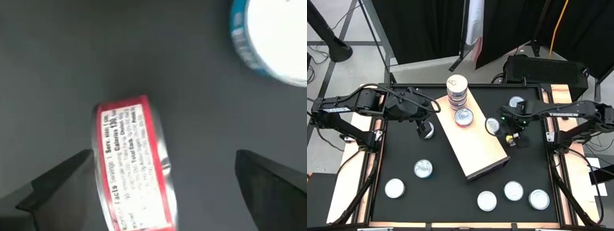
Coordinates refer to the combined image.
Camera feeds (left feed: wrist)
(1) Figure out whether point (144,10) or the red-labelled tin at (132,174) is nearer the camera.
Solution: the red-labelled tin at (132,174)
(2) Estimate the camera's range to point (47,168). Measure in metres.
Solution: 0.195 metres
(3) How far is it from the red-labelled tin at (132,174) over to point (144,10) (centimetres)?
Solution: 11.7 centimetres
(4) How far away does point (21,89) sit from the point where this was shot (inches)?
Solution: 7.1 inches
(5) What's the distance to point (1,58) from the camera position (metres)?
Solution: 0.176 metres
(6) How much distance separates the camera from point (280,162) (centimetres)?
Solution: 19.9 centimetres
